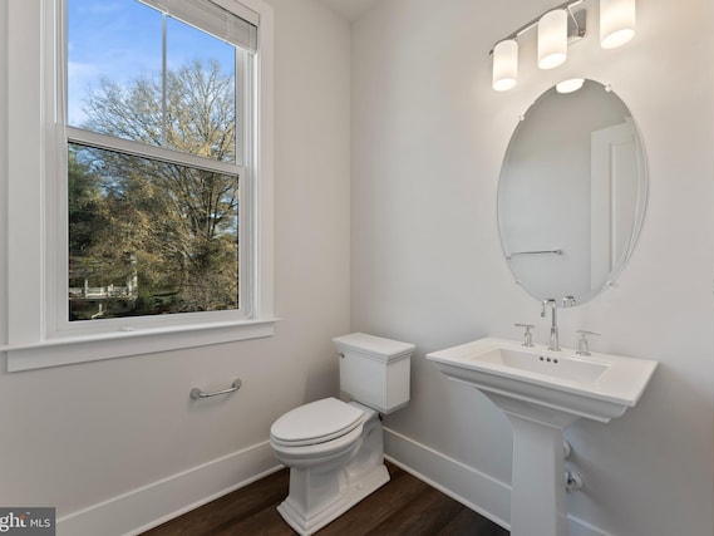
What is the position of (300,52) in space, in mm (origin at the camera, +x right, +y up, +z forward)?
(-343, 1330, 2141)

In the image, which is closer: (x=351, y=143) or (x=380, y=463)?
(x=380, y=463)

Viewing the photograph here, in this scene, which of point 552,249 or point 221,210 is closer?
point 552,249

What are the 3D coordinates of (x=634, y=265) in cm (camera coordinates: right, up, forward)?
(103, 1, 123)

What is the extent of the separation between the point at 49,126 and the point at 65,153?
11 cm

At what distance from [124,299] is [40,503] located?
0.82 metres

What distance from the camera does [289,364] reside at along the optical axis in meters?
2.09

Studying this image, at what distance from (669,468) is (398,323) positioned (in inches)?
50.6

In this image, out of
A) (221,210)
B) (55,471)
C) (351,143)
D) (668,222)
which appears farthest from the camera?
(351,143)

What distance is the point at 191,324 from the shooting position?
181cm

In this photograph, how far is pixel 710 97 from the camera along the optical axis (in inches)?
42.1

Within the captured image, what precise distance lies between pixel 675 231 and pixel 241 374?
2.00m

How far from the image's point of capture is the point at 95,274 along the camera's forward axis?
5.10ft

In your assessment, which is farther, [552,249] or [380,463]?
[380,463]

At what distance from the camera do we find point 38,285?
137 centimetres

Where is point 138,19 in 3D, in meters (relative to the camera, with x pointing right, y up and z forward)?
(-1.03, 1.17, 1.67)

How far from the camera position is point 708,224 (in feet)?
3.54

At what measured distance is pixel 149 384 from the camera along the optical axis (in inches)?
63.4

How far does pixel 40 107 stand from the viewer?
4.53 ft

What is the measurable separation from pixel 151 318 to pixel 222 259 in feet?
1.47

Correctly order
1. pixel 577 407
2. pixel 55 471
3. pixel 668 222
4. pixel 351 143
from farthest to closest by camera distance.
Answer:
pixel 351 143 → pixel 55 471 → pixel 668 222 → pixel 577 407

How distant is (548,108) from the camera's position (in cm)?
145

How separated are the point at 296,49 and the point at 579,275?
6.59 feet
